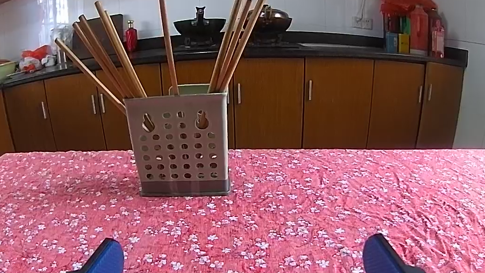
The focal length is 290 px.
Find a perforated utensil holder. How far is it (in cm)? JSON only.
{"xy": [178, 133], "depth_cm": 36.1}
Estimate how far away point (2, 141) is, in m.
1.396
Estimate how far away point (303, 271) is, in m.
0.264
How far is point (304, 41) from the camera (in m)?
1.934
